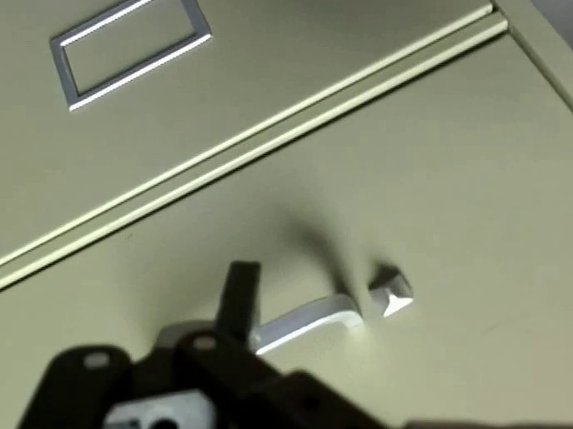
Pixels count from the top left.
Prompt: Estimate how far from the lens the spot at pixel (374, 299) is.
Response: 269 mm

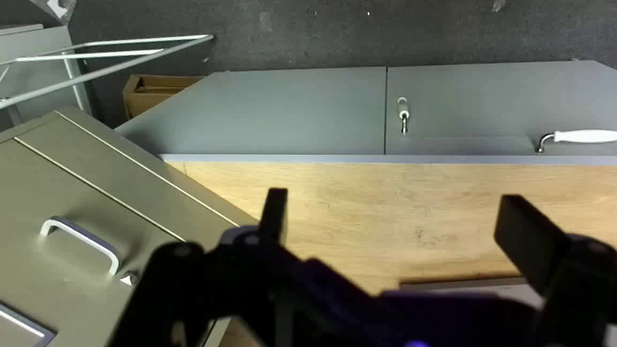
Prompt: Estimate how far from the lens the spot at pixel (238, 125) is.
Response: 1105 mm

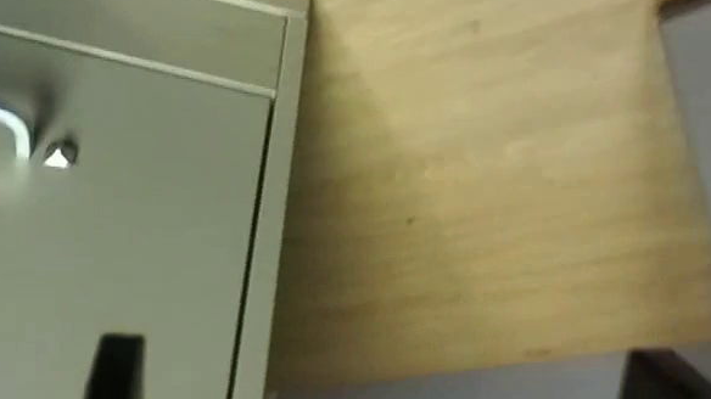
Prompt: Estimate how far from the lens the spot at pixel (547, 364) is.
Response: 1323 mm

